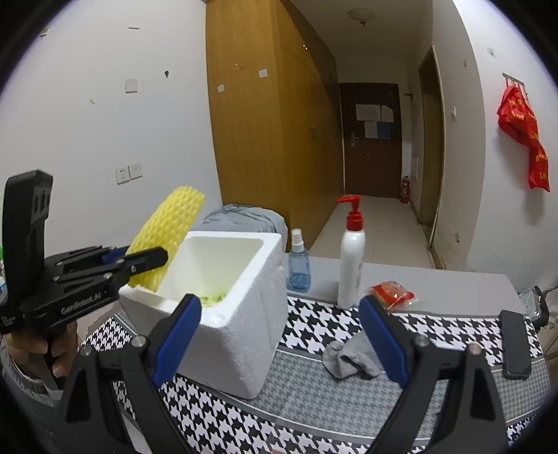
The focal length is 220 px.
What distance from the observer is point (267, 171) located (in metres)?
1.430

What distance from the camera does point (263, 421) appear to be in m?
0.191

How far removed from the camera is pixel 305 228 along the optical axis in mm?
1880

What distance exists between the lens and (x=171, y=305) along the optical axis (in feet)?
0.576

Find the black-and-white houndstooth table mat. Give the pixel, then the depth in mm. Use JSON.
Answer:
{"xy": [314, 321], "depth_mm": 346}

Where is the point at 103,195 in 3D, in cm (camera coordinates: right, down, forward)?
(-90.1, -21.7, 80.0)

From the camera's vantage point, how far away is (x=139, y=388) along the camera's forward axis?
0.145ft

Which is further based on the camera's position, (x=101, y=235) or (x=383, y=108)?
(x=383, y=108)

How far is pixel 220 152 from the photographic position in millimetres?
1513

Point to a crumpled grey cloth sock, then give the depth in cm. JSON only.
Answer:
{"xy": [349, 356], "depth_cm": 23.0}

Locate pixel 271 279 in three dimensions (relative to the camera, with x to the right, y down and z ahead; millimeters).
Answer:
(-10, 51, 257)

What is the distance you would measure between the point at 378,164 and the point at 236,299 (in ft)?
12.296

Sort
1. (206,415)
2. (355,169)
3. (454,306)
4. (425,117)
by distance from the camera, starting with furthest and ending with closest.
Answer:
(355,169) > (425,117) > (454,306) > (206,415)

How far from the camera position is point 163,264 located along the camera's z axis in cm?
17.3

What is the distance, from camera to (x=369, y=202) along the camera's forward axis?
323.8 cm

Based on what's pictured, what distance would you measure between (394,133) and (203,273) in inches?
145.98

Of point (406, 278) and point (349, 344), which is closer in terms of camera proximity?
point (349, 344)

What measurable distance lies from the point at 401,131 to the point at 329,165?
1.671m

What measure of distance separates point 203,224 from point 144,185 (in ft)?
1.787
